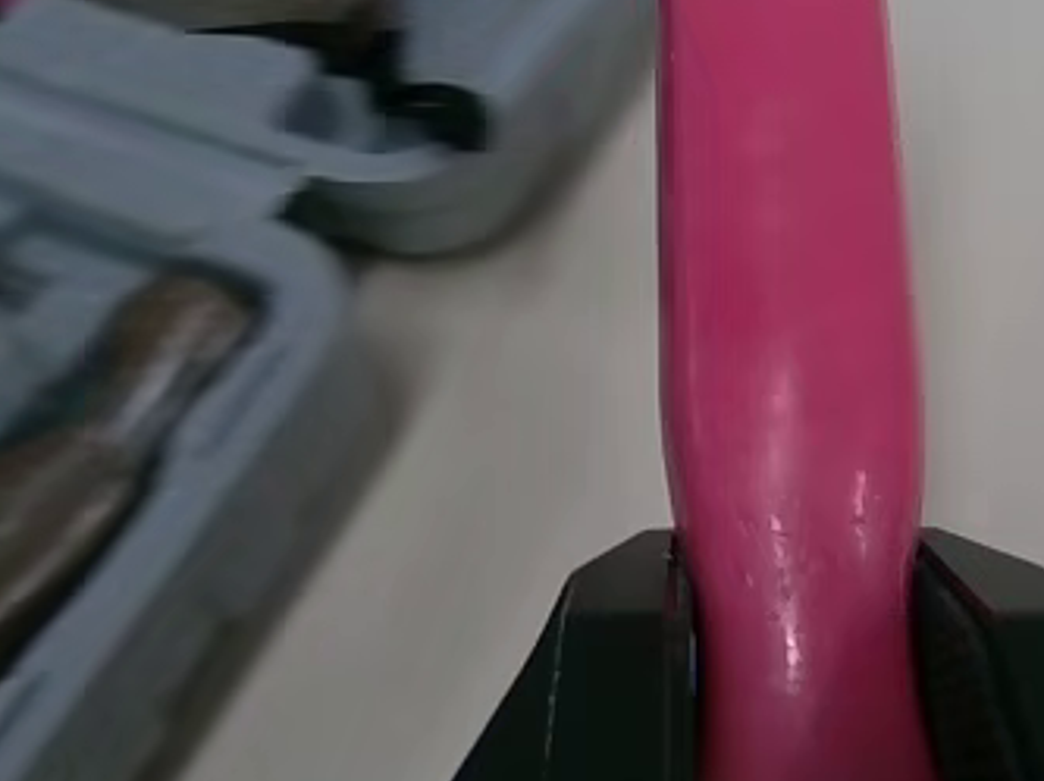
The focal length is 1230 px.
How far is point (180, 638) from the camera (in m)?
0.12
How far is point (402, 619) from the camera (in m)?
0.14
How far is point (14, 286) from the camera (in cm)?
15.2
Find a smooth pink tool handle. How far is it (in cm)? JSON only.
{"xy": [788, 327], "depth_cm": 9.4}
